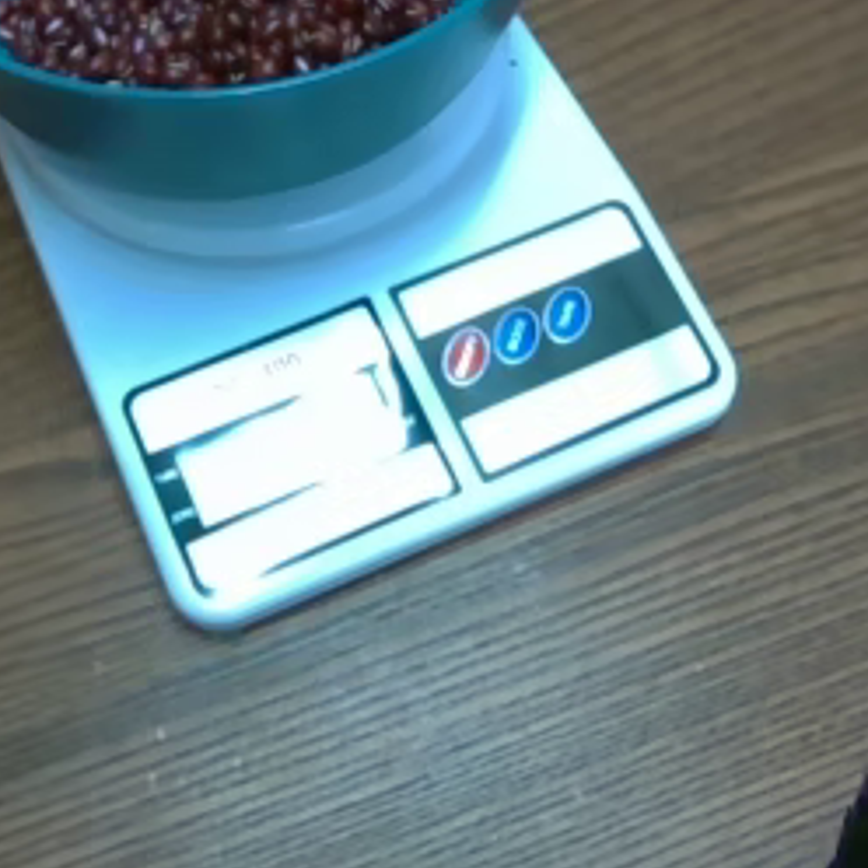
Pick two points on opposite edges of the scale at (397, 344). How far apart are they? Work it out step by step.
Physical size: about 15.1 cm
Opposite edges: (90, 383), (621, 165)
Apparent size = sqrt((621 - 90)^2 + (383 - 165)^2) = 574 px
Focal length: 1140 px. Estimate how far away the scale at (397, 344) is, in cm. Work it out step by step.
Depth = focal length * physical size / apparent size = 1140 * 15.1 / 574 = 30.0 cm
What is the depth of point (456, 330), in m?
0.289
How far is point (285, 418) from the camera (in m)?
0.282
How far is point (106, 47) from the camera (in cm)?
29.2
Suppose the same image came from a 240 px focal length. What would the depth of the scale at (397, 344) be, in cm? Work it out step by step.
Depth = focal length * physical size / apparent size = 240 * 15.1 / 574 = 6.3 cm
